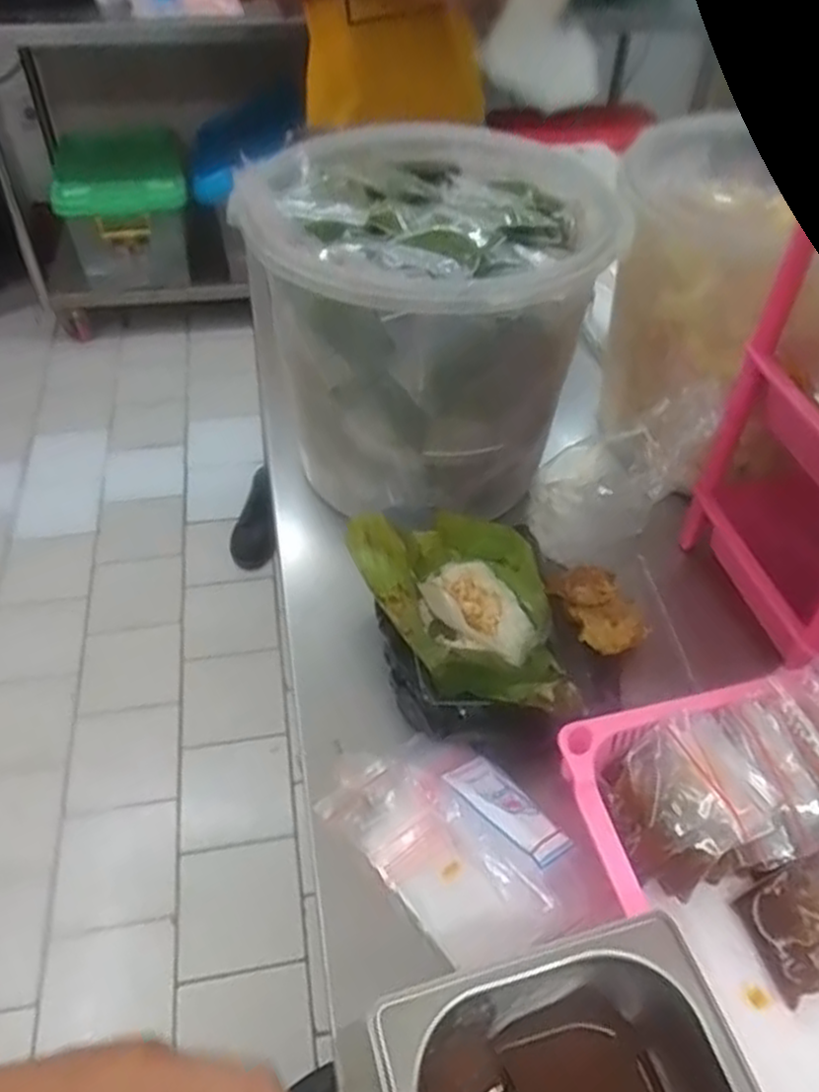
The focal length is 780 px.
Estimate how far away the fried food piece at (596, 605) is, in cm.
62.7
